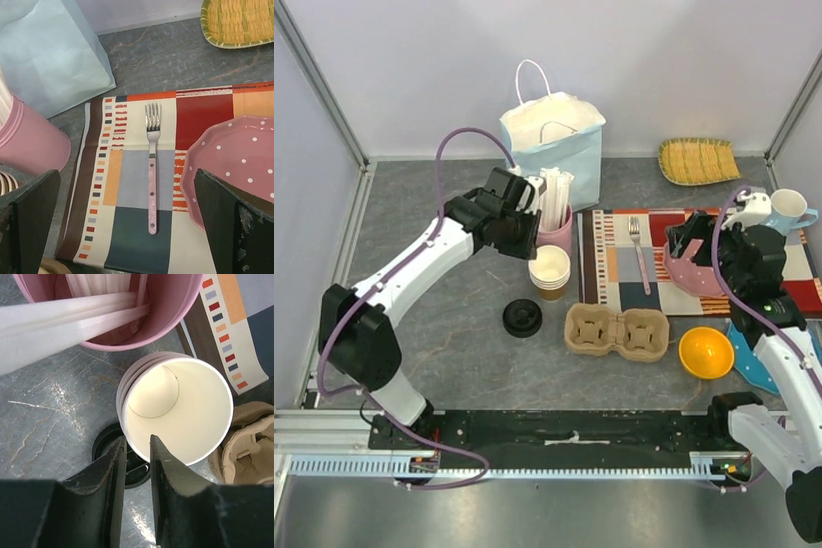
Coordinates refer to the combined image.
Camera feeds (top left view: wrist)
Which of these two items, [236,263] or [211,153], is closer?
[236,263]

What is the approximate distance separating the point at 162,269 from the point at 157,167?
0.487 ft

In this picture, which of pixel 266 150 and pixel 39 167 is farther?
pixel 39 167

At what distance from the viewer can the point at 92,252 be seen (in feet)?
1.19

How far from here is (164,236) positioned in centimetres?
34.4

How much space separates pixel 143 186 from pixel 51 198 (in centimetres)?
26.5

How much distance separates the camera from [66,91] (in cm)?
45.8

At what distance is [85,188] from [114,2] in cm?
41.4

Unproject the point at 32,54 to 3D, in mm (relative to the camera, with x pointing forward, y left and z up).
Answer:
(386, 170, 135)

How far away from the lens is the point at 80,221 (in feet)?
1.29

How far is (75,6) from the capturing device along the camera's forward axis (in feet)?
1.26

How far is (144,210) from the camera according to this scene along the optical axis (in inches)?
14.55

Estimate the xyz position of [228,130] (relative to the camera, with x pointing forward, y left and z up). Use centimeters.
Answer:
(36.9, -13.9, 1.0)

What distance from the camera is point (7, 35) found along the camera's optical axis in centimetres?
35.1

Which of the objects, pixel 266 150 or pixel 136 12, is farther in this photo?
pixel 136 12

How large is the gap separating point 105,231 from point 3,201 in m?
0.31

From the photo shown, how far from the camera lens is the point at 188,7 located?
1.745ft
